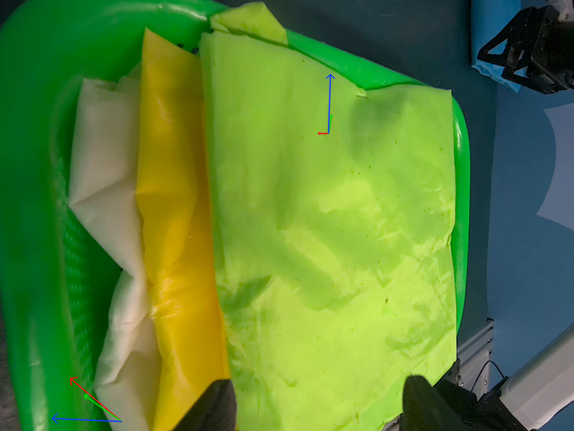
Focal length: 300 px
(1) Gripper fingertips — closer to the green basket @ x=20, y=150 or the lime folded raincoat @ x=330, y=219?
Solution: lime folded raincoat
